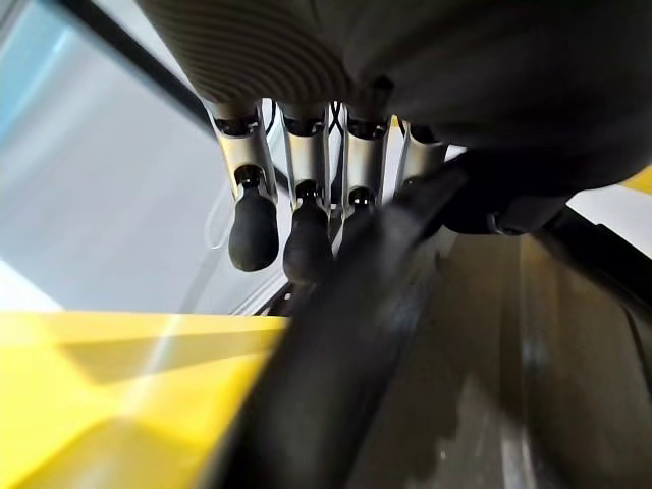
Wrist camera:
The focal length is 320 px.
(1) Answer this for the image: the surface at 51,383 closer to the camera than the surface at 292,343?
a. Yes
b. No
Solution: b
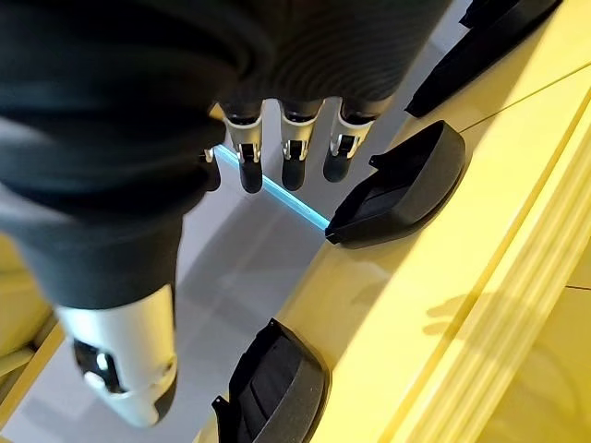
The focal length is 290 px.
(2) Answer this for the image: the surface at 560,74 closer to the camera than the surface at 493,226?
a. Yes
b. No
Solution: b
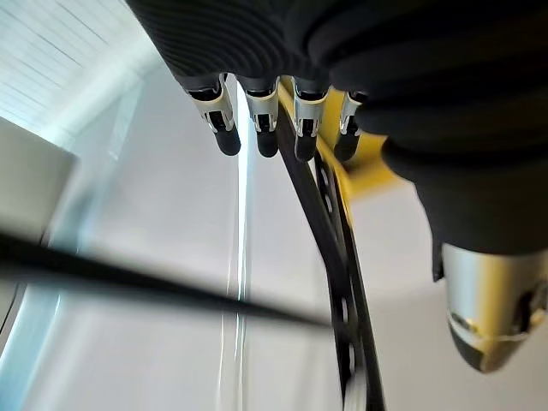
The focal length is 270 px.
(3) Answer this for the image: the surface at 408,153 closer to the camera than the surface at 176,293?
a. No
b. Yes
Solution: b
